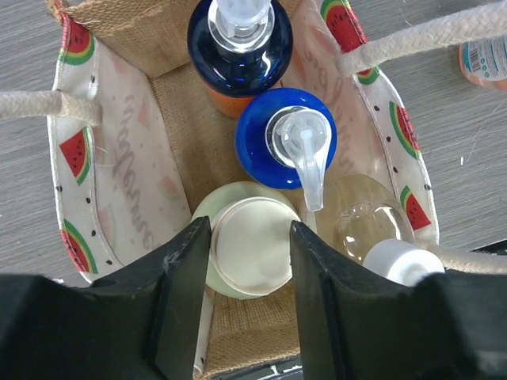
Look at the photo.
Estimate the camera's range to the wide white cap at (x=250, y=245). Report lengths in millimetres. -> ~148 millimetres.
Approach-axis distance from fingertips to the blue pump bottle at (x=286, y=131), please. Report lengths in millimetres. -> ~14 millimetres.
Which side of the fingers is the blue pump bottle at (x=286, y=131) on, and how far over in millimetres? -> 15 millimetres to the right.
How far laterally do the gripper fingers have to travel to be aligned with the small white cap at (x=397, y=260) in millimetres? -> 62 millimetres to the right.
